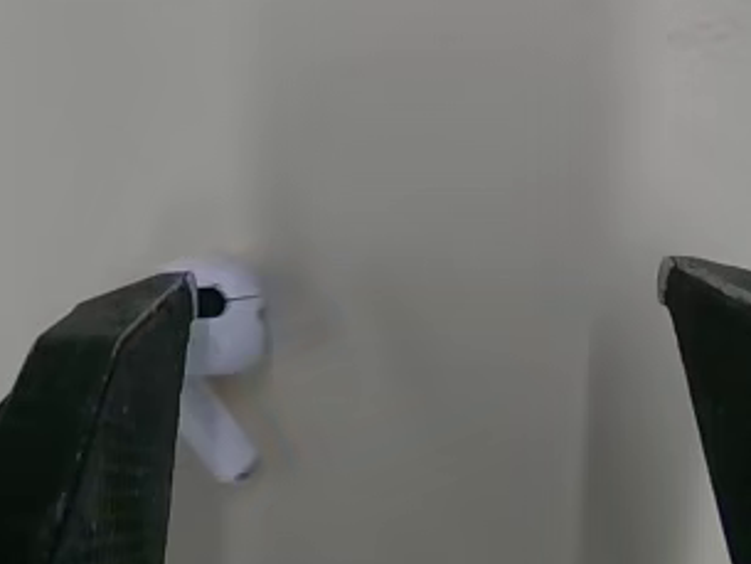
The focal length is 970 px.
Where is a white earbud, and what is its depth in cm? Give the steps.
Location: (230, 343)
Opposite edges: (213, 259), (232, 480)
Apparent size = √((232 − 213)² + (480 − 259)²) = 222 px
Physical size ≈ 2.7 cm
Distance = focal length × physical size / apparent size = 970 × 2.7 / 222 = 11.8 cm
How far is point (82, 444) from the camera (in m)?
0.068
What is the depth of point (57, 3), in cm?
11.9
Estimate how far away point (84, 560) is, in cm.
6.6
